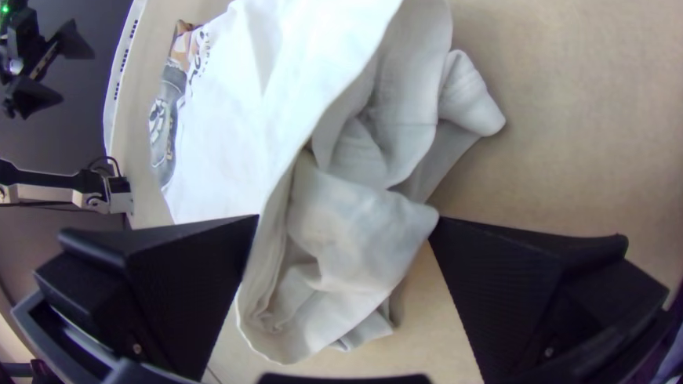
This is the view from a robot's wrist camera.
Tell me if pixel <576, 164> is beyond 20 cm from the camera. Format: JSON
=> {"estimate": false}
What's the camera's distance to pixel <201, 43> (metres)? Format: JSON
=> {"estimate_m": 0.159}
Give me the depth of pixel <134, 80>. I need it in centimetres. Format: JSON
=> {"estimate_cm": 44.3}
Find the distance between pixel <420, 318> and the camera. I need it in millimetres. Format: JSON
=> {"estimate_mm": 154}
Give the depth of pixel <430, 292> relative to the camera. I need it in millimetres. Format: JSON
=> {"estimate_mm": 149}
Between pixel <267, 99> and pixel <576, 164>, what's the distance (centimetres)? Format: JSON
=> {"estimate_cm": 15.4}
